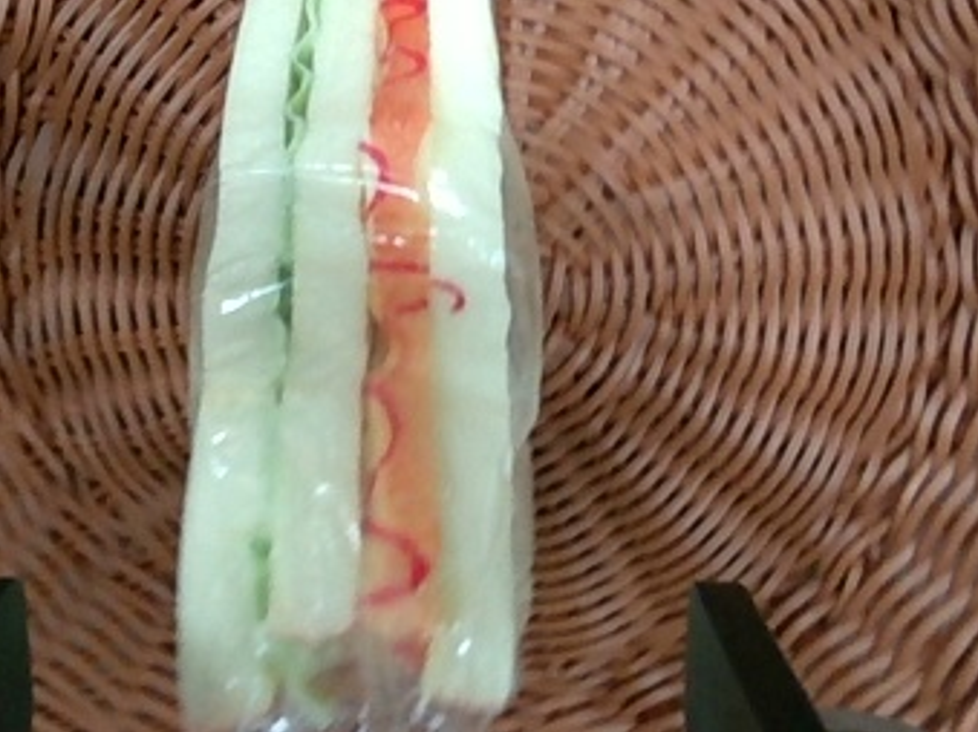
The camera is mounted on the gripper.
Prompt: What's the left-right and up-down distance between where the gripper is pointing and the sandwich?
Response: left 0.002 m, up 0.032 m

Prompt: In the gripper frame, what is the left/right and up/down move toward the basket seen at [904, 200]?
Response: right 0.115 m, up 0.047 m

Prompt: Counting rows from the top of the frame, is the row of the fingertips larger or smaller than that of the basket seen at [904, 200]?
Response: larger

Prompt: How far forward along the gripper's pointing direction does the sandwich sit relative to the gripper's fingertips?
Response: 0.010 m

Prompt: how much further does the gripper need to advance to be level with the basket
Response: 0.095 m

